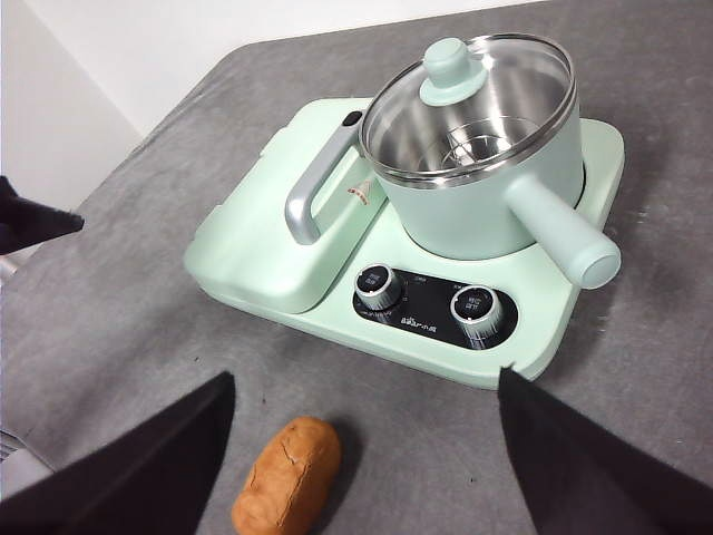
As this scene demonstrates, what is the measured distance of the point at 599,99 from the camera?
52.0 centimetres

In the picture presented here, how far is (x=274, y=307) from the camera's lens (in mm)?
430

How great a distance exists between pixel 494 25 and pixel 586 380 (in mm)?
536

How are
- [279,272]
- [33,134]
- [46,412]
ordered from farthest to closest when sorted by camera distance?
[33,134]
[46,412]
[279,272]

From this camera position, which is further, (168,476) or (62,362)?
(62,362)

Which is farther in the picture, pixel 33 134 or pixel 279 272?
pixel 33 134

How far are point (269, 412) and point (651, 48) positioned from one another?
540mm

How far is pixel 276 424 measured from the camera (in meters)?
0.43

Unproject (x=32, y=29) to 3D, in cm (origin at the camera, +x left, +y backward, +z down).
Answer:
(82.7, -124.4, -58.8)

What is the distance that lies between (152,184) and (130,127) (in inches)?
32.26

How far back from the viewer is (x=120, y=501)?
7.6 centimetres

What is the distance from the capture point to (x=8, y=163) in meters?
1.25

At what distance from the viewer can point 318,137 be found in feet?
1.70

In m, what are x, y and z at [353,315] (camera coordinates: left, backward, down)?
(0.009, -0.399, 0.040)

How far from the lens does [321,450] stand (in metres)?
0.36

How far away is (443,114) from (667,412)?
25.5 centimetres

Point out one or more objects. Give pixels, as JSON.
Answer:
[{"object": "round clear glass lid", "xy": [474, 106]}]

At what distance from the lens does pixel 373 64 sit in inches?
30.11
